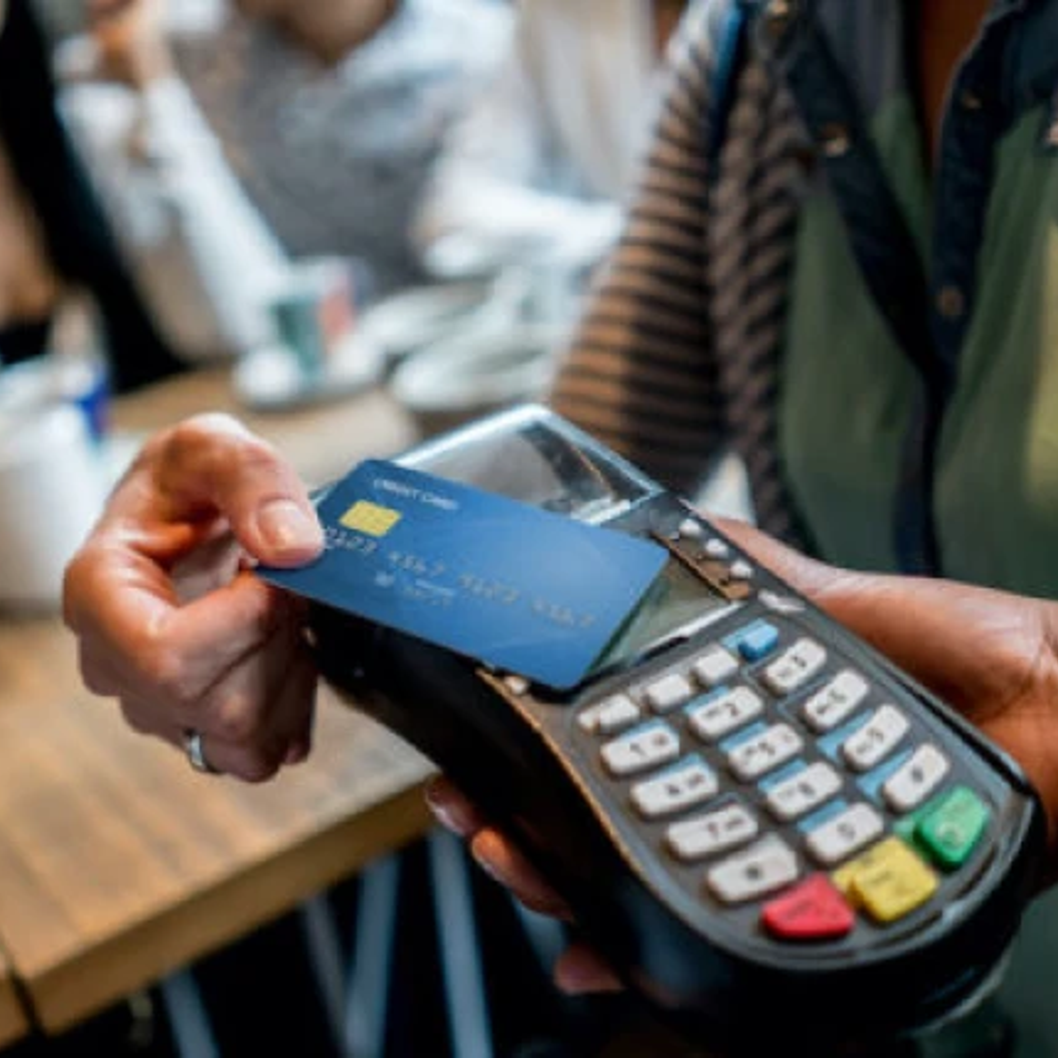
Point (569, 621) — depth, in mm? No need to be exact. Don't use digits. Four hundred four millimetres
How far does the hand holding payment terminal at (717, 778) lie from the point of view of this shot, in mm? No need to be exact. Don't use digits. Three hundred eighty-six millimetres
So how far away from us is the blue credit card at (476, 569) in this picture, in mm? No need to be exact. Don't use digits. Four hundred thirteen millimetres
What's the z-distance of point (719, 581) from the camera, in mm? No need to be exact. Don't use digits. Four hundred fourteen millimetres
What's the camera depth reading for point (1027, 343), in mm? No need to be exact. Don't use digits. Four hundred sixty-seven millimetres
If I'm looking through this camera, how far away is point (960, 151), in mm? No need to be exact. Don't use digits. Four hundred seventy-four millimetres
